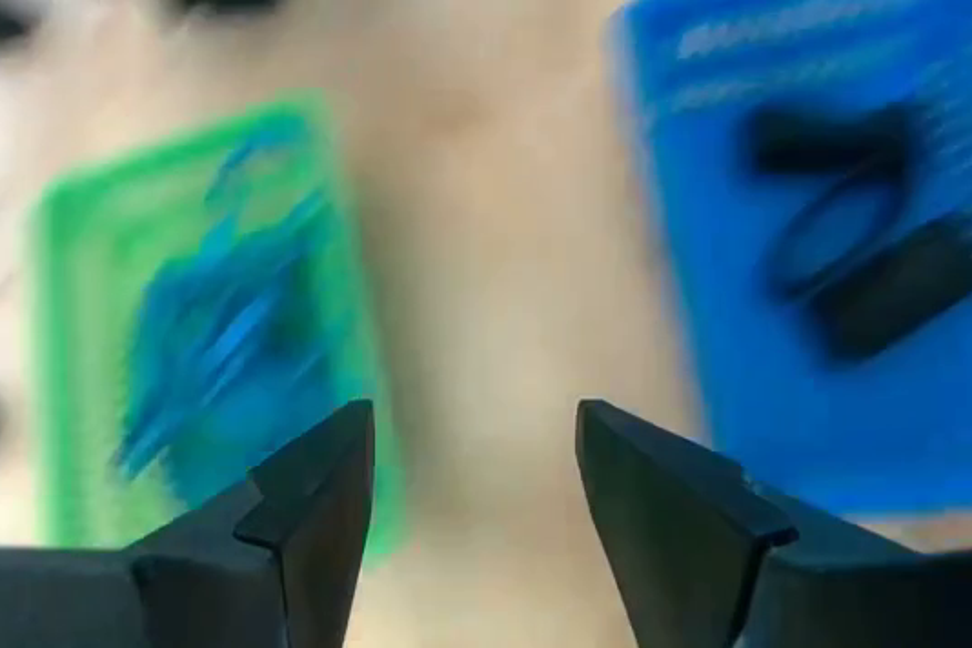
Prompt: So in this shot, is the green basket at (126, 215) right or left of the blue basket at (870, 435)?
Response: left

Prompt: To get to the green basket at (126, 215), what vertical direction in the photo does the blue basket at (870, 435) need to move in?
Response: up

